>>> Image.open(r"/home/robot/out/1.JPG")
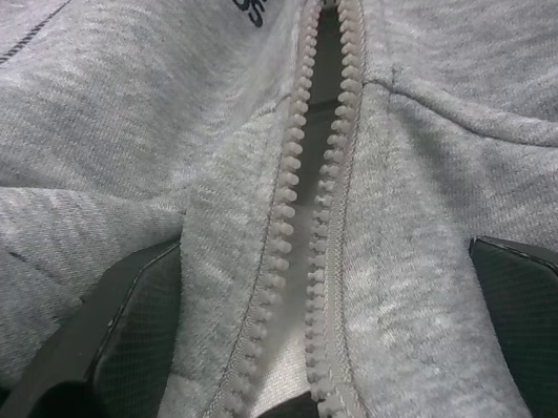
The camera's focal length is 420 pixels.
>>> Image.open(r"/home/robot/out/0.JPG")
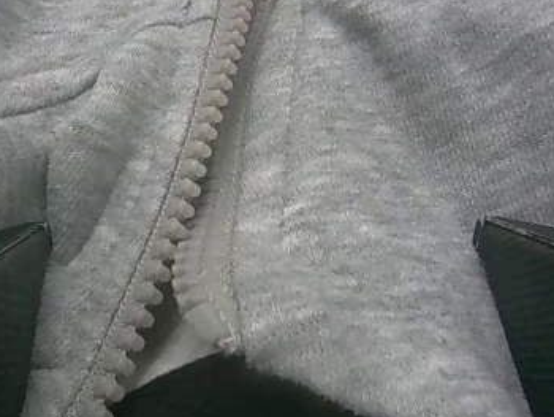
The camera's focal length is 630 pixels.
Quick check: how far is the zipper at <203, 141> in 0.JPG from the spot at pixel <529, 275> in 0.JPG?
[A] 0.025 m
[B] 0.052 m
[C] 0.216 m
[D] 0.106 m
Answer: [B]
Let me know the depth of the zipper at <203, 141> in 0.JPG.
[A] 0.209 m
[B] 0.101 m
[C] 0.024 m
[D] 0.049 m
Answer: [B]
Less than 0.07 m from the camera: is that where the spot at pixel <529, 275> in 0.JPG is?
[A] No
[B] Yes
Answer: [A]
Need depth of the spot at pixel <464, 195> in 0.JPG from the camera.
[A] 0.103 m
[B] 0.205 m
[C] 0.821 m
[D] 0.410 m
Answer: [A]
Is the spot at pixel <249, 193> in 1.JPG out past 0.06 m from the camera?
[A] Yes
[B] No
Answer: [A]
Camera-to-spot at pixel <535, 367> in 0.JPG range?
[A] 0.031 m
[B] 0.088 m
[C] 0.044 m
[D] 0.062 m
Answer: [B]
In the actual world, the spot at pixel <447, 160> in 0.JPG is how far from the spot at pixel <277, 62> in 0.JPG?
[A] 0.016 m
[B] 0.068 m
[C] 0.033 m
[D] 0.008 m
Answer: [C]
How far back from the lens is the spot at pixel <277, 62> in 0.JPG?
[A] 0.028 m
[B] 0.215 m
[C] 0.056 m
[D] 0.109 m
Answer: [D]
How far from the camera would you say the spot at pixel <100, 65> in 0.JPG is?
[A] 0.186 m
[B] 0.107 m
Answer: [B]
